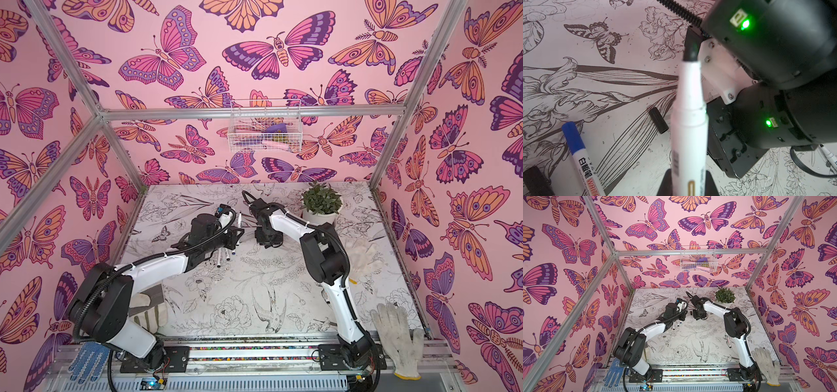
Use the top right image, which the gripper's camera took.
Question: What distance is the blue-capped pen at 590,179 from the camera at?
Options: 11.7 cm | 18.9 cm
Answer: 18.9 cm

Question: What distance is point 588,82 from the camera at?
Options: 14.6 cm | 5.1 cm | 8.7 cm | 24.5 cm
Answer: 24.5 cm

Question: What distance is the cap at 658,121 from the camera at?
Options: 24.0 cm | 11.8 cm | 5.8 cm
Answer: 24.0 cm

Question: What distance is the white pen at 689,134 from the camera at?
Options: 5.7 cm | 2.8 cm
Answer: 5.7 cm

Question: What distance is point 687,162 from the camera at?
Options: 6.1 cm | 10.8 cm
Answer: 6.1 cm

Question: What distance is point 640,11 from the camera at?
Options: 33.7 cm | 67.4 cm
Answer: 33.7 cm

